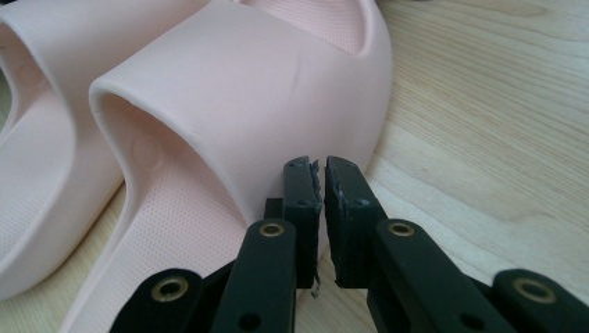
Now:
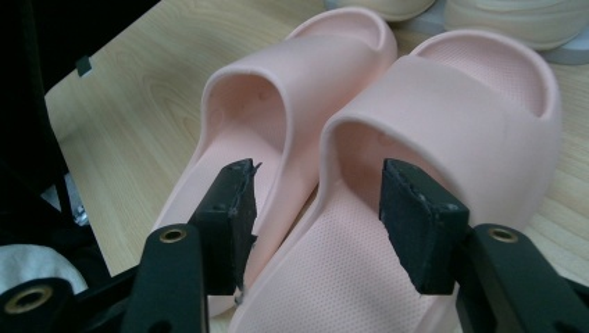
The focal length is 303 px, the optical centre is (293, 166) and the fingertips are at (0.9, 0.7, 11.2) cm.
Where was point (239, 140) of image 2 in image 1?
[57, 108]
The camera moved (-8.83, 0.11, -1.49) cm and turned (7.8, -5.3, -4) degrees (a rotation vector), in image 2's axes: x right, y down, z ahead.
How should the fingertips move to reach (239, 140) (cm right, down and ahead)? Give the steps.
Match in image 1: (57, 108)
Lens distortion: small
Corrected for the turn = (57, 108) rotated by (-7.8, 5.3, 4) degrees = (106, 138)
Parallax in x = 106 - 239 = -133 px
Pixels from centre = 106 - 293 = -187 px
Depth = (focal length * move right - pixels from centre * move ahead) / parallax = (303 * (-8.83) - (-187) * (-1.49)) / (-133) = (-2675.49 - 278.63) / (-133) = -2954.12 / (-133) = 22.2 cm
Right of the camera = (x - centre x) * depth / focal length = (239 - 293) * 22.2 / 303 = -4.0 cm
Down from the camera = (y - centre y) * depth / focal length = (140 - 166) * 22.2 / 303 = -1.9 cm
From the fingertips = (right, down, depth) - fingertips = (-4.0, -1.9, 22.2) - (0.9, 0.7, 11.2) = (-4.9, -2.6, 11.0) cm
Between the fingers? no
